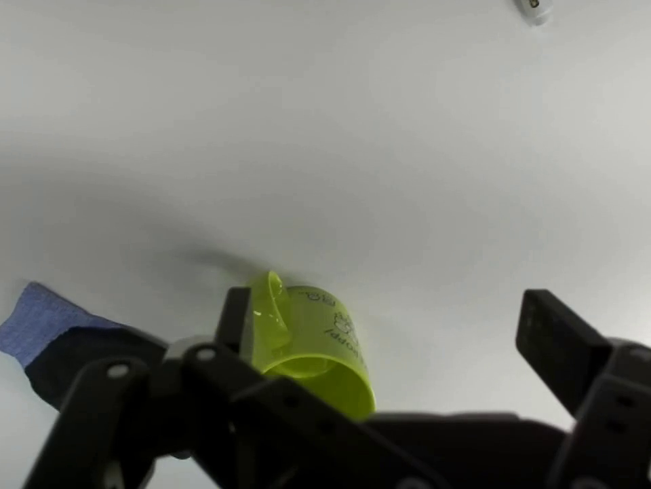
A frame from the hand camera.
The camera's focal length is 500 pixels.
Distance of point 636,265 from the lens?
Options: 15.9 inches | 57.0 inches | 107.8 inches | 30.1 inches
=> 15.9 inches
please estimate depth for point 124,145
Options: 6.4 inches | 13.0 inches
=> 13.0 inches
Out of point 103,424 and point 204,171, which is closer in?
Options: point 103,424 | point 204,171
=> point 103,424
